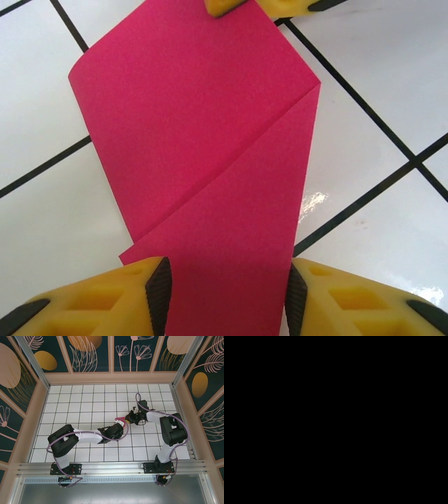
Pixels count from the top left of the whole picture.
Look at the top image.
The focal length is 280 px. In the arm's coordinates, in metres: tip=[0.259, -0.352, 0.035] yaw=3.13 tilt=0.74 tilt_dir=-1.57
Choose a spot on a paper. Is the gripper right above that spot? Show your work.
Paper: pixel (204, 140)
Going straight down, the gripper lands at: (226, 267)
Error right in the image ≈ -0.010 m
Error up in the image ≈ 0.054 m
Image right, in the arm's axes = (cos(yaw), sin(yaw)) = (cos(3.13), sin(3.13)) = (-1.000, 0.012)
Image up, in the arm's axes = (-sin(yaw), cos(yaw)) = (-0.012, -1.000)
Move = error right · image right + error up · image up = -0.010 · (-1.000, 0.012) + 0.054 · (-0.012, -1.000) = (0.009, -0.054) m
Target = tip + move = (0.259, -0.352) + (0.009, -0.054) = (0.268, -0.406) m
Distance to move = √(0.009² + (-0.054)²) = 0.055 m
Lined up (within 0.02 m)? 0.055 ≥ 0.02, so no
